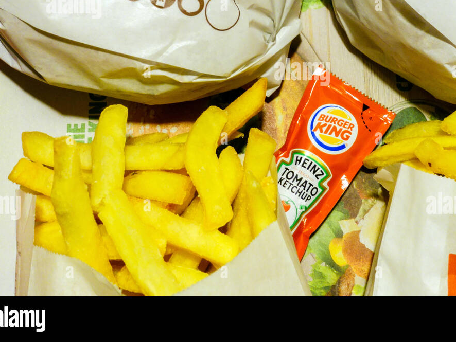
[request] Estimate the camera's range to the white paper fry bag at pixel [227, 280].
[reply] 12.0 in
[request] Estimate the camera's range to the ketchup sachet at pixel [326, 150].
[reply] 15.8 in
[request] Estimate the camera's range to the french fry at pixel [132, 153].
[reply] 13.1 in
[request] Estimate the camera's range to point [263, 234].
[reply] 12.2 in
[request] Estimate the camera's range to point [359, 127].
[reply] 15.9 in
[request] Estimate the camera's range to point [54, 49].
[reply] 13.8 in
